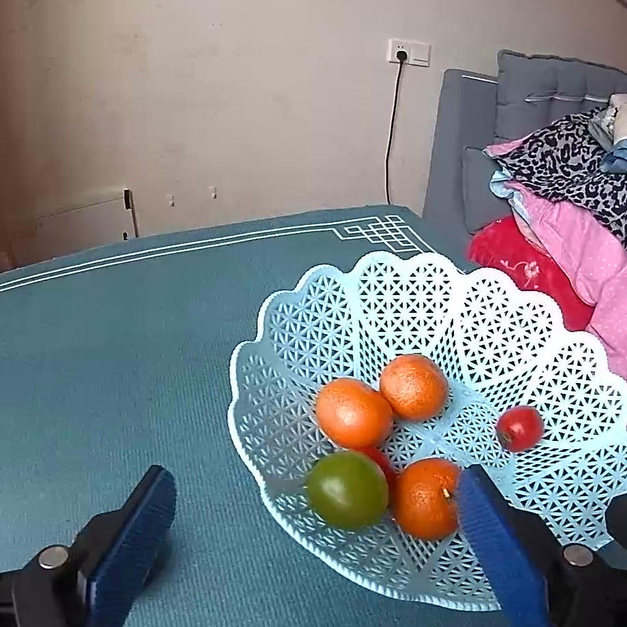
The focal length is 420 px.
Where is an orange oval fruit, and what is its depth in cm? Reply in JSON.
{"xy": [413, 383], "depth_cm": 21.6}
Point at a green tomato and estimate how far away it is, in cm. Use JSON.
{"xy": [345, 484], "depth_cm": 16.4}
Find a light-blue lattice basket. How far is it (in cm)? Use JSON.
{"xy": [504, 349], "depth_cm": 26.1}
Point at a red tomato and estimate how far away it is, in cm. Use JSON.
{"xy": [519, 429], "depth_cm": 21.3}
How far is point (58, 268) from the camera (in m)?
0.355
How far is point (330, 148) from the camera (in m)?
1.328
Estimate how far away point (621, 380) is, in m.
0.194
